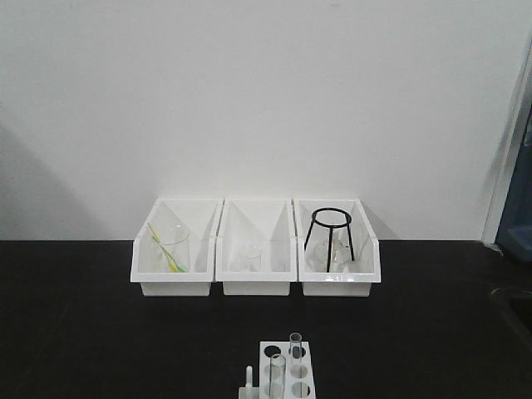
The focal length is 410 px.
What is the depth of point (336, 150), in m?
0.906
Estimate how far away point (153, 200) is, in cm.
95.5
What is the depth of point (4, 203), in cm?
95.8
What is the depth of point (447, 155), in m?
0.920
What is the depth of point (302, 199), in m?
0.950
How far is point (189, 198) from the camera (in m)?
0.950
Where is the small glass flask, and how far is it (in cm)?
(249, 261), 89.7 cm
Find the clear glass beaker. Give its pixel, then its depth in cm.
(176, 237), 97.1 cm
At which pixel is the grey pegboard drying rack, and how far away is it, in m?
(514, 237), 0.924 m
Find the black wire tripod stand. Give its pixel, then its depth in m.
(315, 222), 0.955 m
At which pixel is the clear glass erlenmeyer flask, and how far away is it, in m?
(332, 255), 0.870 m
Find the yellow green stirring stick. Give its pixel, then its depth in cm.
(174, 264), 86.7 cm
